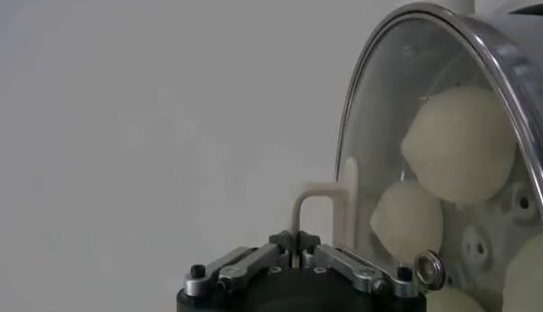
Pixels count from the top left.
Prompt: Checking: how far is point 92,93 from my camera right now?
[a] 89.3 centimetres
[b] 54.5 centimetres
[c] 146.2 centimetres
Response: [b]

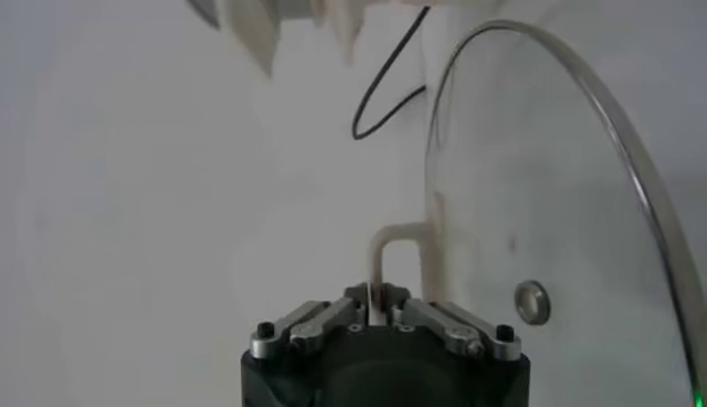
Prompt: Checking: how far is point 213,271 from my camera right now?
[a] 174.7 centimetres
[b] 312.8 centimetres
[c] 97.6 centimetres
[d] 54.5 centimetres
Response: [d]

